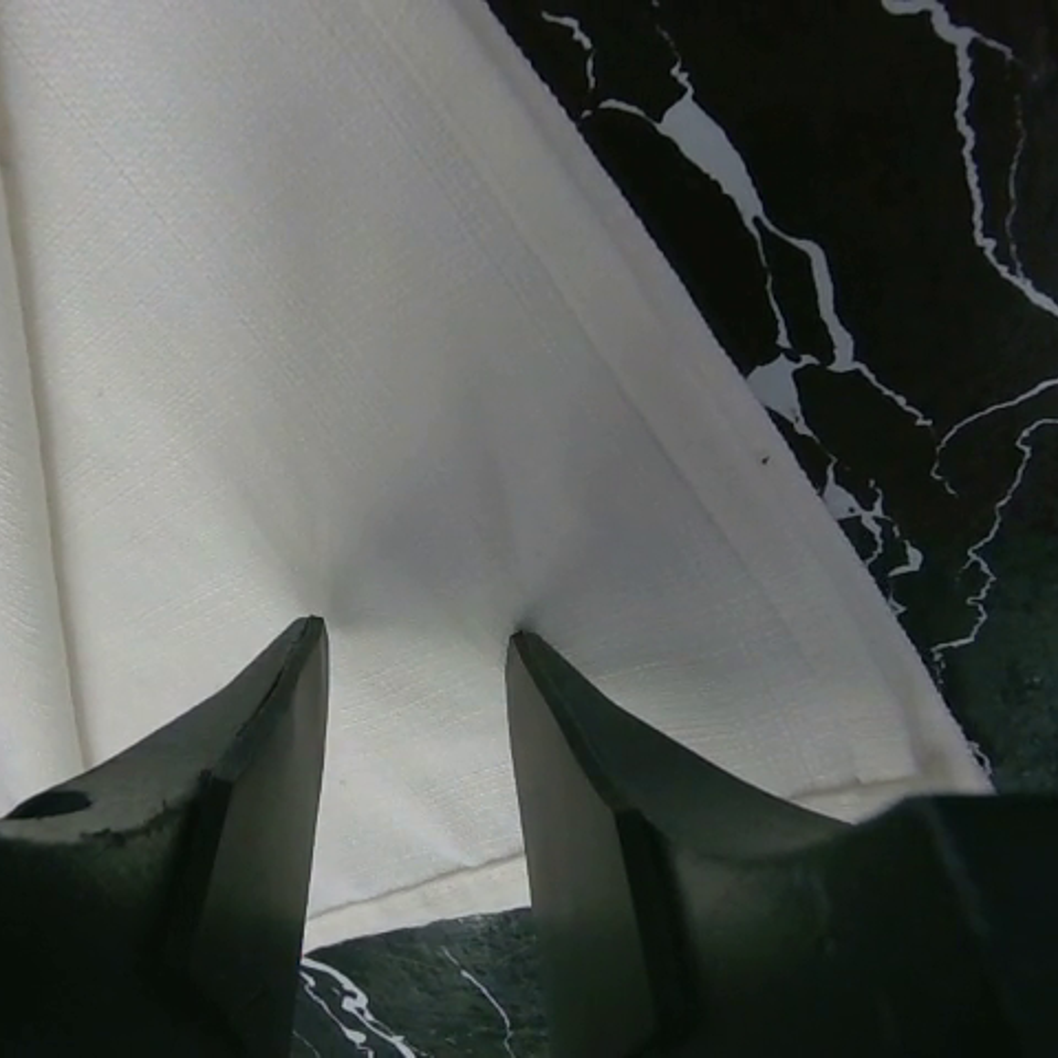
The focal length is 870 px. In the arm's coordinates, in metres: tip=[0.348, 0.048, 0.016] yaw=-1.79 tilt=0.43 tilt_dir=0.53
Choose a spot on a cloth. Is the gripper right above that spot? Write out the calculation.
Cloth: pixel (153, 331)
Going straight down, the gripper lands at: (418, 630)
Offset right in the picture ≈ -0.042 m
Offset up in the picture ≈ 0.052 m
Picture right, in the arm's axes = (cos(yaw), sin(yaw)) = (cos(-1.79), sin(-1.79)) = (-0.217, -0.976)
Picture up, in the arm's axes = (-sin(yaw), cos(yaw)) = (0.976, -0.217)
Move = offset right × picture right + offset up × picture up = -0.042 × (-0.217, -0.976) + 0.052 × (0.976, -0.217) = (0.060, 0.030) m
Target = tip + move = (0.348, 0.048) + (0.060, 0.030) = (0.408, 0.078) m
Length of the move = √(0.060² + 0.030²) = 0.067 m
Lined up (within 0.02 m)? 0.067 ≥ 0.02, so no
